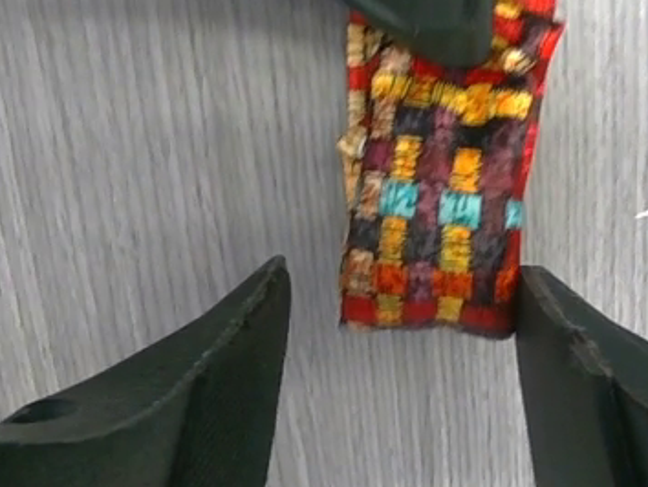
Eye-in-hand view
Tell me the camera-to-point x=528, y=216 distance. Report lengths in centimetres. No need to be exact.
16 cm
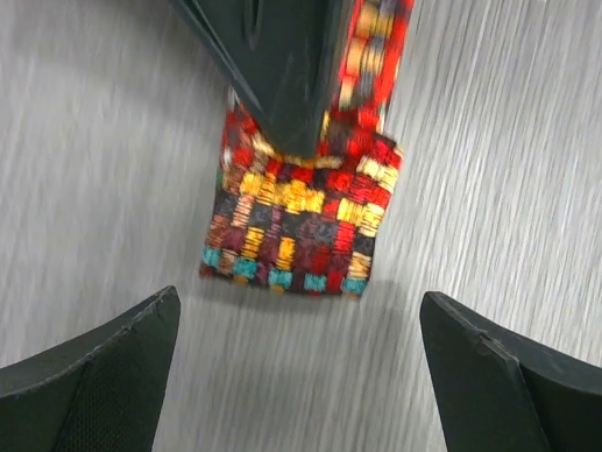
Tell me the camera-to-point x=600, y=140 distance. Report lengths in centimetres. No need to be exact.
18 cm
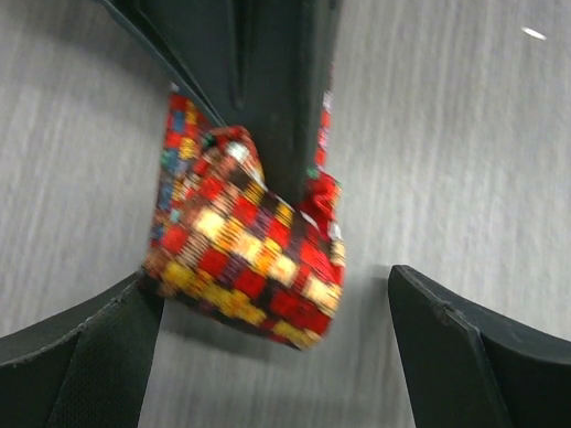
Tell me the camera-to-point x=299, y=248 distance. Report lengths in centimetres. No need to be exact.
12 cm
